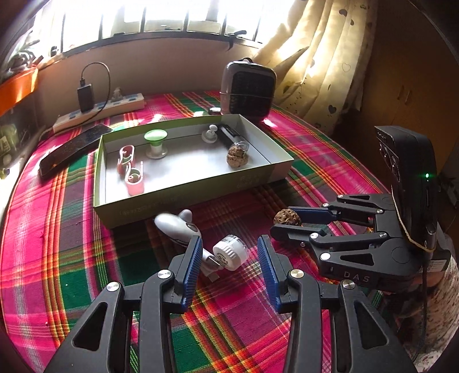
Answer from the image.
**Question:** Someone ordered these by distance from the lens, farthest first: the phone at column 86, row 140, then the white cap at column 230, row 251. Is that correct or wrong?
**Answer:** Correct.

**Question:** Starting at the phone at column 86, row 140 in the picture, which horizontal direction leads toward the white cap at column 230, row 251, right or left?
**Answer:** Right.

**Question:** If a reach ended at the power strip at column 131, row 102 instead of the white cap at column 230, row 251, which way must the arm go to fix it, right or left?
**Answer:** Right.

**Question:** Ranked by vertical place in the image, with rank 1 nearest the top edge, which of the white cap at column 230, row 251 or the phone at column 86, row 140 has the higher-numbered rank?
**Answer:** The white cap.

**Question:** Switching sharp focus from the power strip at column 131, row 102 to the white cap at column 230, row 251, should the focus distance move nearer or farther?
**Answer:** Nearer.

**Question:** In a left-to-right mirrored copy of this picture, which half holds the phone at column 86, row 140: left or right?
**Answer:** Right.

